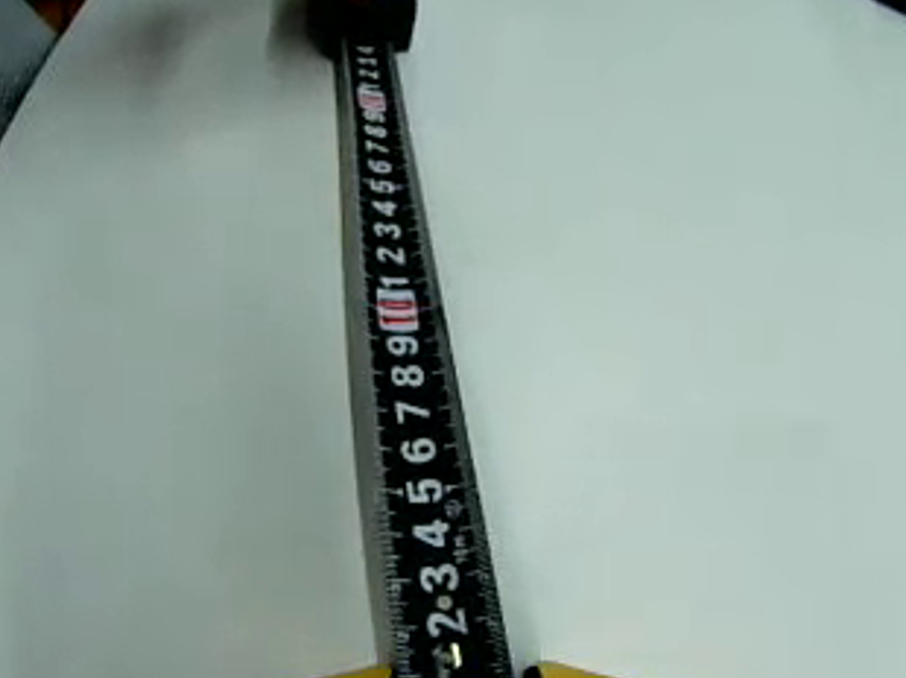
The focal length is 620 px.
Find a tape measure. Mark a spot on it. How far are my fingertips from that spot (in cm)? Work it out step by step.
Where the fingertips would meet: at (483, 643), depth ~ 12.5 cm
Tape measure: at (451, 661), depth ~ 10.9 cm
Ahead = object depth - fingertip depth = 10.9 - 12.5 = -1.6 cm
Right of the fingertips ~ -0.7 cm
Down from the fingertips ~ -0.4 cm
Straight-line distance = sqrt(ahead**2 + right**2 + down**2) = sqrt((-1.6)**2 + (-0.7)**2 + (-0.4)**2) = 1.8 cm
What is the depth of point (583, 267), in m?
0.183
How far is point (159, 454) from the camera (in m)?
0.148
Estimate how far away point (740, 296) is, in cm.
17.7
